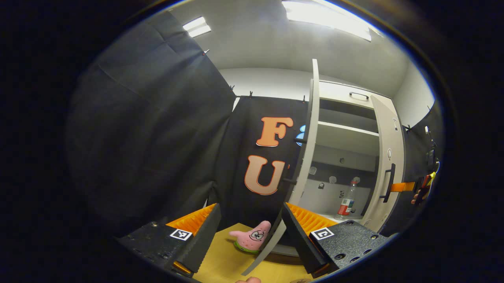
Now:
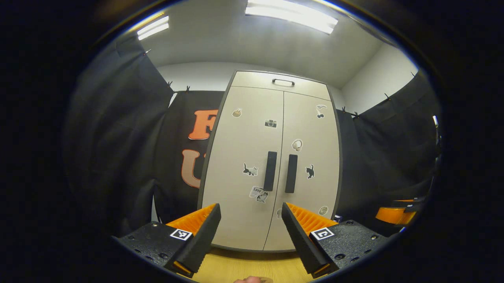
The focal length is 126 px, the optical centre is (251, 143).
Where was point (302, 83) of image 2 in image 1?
[373, 92]
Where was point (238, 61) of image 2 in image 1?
[296, 68]
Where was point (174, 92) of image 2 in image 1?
[236, 96]
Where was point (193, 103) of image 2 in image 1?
[258, 109]
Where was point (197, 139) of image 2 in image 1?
[265, 146]
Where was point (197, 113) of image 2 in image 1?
[264, 119]
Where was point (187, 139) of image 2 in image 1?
[254, 145]
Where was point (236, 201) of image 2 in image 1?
hidden
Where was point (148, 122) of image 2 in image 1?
[211, 123]
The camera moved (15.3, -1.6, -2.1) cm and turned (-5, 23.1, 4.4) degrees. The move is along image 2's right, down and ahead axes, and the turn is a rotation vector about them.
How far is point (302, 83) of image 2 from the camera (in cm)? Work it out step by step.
In image 1: (373, 92)
Lens distortion: too large to triangulate
Depth by eye ≈ 55.2 cm
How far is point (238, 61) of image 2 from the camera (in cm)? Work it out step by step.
In image 1: (296, 68)
Lens distortion: too large to triangulate
Depth by eye ≈ 151.1 cm
